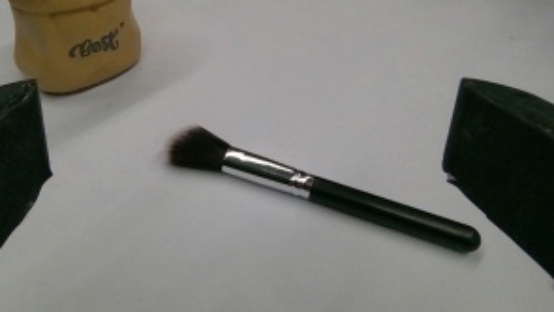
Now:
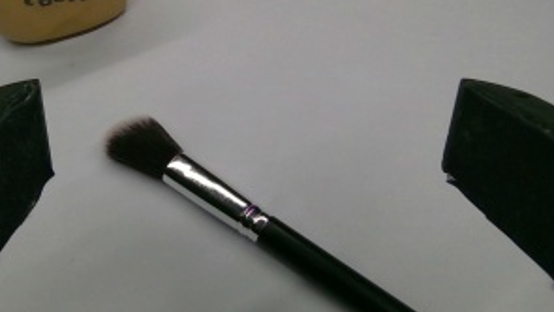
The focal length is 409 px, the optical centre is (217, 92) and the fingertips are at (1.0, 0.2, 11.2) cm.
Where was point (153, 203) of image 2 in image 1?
[215, 192]
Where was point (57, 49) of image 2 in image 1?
[90, 95]
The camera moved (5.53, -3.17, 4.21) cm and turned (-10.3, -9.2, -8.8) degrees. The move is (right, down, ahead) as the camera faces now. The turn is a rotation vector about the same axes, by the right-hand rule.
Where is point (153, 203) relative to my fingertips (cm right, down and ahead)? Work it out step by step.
In image 1: (215, 192)
Lens distortion: small
Corrected for the turn = (215, 192) rotated by (10.3, 9.2, 8.8) degrees = (271, 121)
Parallax in x = 271 − 153 = 118 px
Pixels from centre = 271 − 217 = 54 px
Depth = (focal length × move right − pixels from centre × move ahead) ÷ parallax = (409 × 5.53 − 54 × 4.21) ÷ 118 = (2261.77 − 227.34) ÷ 118 = 2034.43 ÷ 118 = 17.2 cm
Right of the camera = (x − centre x) × depth ÷ focal length = (153 − 217) × 17.2 ÷ 409 = -2.7 cm
Down from the camera = (y − centre y) × depth ÷ focal length = (203 − 92) × 17.2 ÷ 409 = 4.7 cm
Offset = (right, down, depth) − fingertips = (-2.7, 4.7, 17.2) − (1.0, 0.2, 11.2) = (-3.7, 4.5, 6.0) cm
Would closing now pinch that exact spot? no
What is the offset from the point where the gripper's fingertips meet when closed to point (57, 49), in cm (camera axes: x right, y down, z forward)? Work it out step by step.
In image 1: (90, 95)
Lens distortion: small
Corrected for the turn = (90, 95) rotated by (10.3, 9.2, 8.8) degrees = (164, 8)
Parallax in x = 164 − 57 = 107 px
Pixels from centre = 164 − 217 = -53 px
Depth = (focal length × move right − pixels from centre × move ahead) ÷ parallax = (409 × 5.53 − (-53) × 4.21) ÷ 107 = (2261.77 − (-223.13)) ÷ 107 = 2484.9 ÷ 107 = 23.2 cm
Right of the camera = (x − centre x) × depth ÷ focal length = (57 − 217) × 23.2 ÷ 409 = -9.1 cm
Down from the camera = (y − centre y) × depth ÷ focal length = (49 − 92) × 23.2 ÷ 409 = -2.4 cm
Offset = (right, down, depth) − fingertips = (-9.1, -2.4, 23.2) − (1.0, 0.2, 11.2) = (-10.1, -2.6, 12.0) cm
Would closing now pinch that exact spot? no
